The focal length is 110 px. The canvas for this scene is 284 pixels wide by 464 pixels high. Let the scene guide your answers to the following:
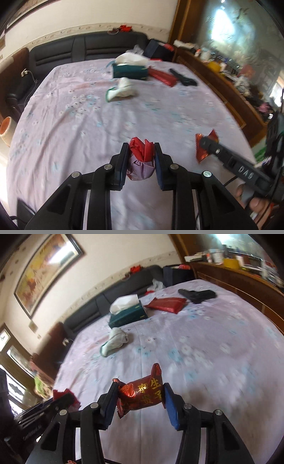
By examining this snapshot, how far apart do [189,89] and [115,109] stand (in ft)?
1.19

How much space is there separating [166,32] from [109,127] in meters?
1.77

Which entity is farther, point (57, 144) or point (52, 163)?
point (57, 144)

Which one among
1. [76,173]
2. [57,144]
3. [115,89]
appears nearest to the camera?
[76,173]

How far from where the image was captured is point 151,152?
0.10 metres

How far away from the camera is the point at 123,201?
0.16 m

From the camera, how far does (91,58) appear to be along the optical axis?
111.9 centimetres

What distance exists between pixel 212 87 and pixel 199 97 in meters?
0.36

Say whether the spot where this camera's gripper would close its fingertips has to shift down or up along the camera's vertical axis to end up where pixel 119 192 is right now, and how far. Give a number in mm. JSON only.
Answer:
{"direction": "down", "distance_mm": 110}

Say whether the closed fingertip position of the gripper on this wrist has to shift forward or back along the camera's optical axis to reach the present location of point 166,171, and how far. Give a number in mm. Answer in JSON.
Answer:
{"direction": "back", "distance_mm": 56}

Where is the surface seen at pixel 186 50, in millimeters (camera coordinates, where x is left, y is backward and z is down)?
(-453, -867, -674)

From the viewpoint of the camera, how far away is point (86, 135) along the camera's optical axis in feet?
0.79

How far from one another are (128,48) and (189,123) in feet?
4.21

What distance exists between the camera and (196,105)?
0.40m

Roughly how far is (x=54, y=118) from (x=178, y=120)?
0.39 meters

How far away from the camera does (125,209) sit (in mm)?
149

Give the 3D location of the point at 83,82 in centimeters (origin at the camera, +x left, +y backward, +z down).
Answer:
(22.6, -37.1, -13.9)

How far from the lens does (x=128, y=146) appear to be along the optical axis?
4.14 inches

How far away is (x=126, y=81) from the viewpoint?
334mm

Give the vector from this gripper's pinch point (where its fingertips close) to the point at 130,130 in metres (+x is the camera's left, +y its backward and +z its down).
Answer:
(0.028, -0.143, -0.002)

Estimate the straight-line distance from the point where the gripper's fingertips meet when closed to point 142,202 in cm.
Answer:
13.4

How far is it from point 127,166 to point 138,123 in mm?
203

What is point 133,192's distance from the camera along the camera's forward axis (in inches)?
6.94

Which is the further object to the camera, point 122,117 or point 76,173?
point 122,117

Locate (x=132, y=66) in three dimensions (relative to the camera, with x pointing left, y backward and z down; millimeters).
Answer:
(38, -405, -207)

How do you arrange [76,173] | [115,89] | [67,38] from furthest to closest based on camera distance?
[67,38] → [115,89] → [76,173]

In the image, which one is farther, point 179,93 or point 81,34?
point 81,34
